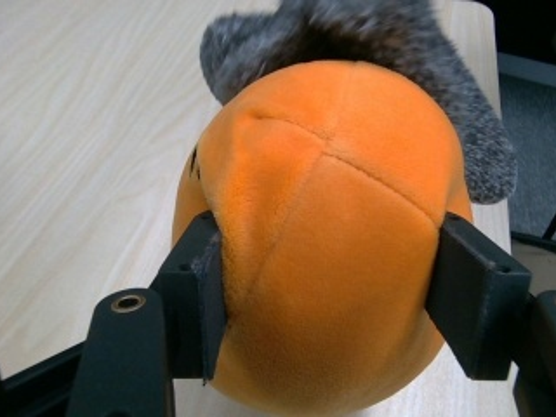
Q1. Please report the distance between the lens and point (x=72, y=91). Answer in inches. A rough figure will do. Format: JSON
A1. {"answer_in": 13}

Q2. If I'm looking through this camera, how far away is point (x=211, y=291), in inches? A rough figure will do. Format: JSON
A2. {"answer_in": 3}

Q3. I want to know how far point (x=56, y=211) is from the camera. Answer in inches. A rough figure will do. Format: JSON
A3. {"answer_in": 10}

